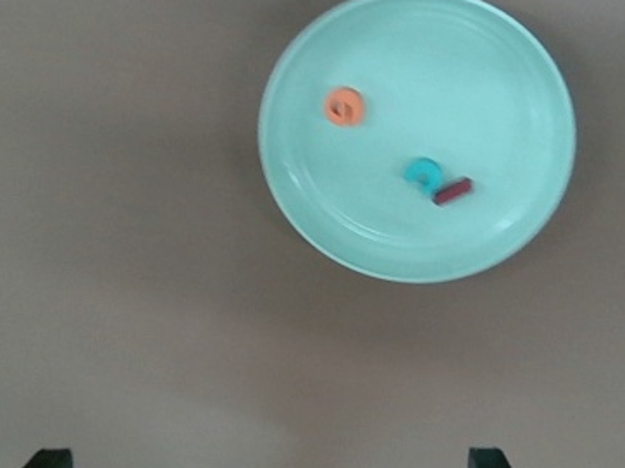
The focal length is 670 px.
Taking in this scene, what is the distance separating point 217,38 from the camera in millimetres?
436

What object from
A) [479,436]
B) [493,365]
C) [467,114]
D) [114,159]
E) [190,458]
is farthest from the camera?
[190,458]

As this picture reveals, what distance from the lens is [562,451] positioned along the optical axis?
55.1 cm

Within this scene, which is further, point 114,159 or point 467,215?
point 114,159

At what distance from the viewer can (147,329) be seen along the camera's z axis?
22.02 inches

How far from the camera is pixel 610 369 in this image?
0.507 m

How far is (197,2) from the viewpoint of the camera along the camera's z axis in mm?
427

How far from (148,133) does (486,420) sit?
35.1 cm

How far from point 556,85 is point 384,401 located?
293mm

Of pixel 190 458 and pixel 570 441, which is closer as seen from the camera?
pixel 570 441

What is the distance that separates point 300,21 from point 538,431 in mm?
373

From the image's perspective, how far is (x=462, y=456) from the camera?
1.871 ft

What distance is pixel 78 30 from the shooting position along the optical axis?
1.469 ft

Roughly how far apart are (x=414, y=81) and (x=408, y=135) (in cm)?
3.6

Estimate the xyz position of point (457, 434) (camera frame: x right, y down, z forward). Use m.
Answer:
(0.120, 0.167, 0.560)

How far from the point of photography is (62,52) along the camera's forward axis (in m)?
0.457

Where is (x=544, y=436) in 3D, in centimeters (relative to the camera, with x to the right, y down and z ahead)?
(19.0, 16.5, 54.7)

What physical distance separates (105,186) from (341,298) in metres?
0.198

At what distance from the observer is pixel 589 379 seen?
1.687 ft

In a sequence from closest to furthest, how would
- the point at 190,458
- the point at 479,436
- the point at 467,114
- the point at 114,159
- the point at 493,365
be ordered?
the point at 467,114 → the point at 114,159 → the point at 493,365 → the point at 479,436 → the point at 190,458

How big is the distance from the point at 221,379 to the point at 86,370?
0.403 ft

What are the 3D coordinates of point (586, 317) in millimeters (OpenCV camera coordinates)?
(201, 61, 490)
